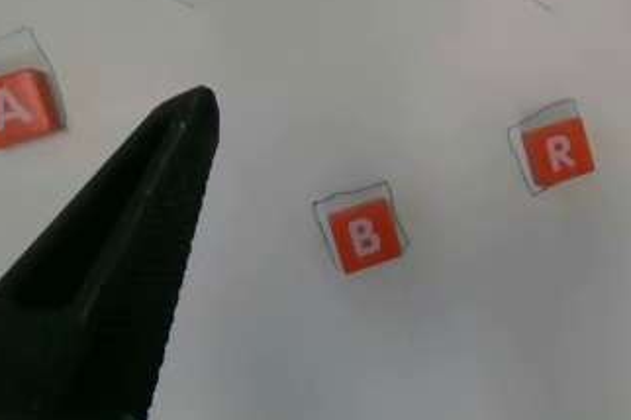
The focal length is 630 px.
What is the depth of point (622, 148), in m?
0.351
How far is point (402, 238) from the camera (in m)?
0.327
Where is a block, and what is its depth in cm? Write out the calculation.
Position in the image: (10, 99)
Opposite edges: (3, 78), (24, 139)
Size in pixels = sqrt((24 - 3)^2 + (139 - 78)^2) = 65 px
Actual size ≈ 2.8 cm
Distance from the camera = focal length * actual size / size in pixels = 630 * 2.8 / 65 = 27.1 cm
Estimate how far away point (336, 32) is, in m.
0.322
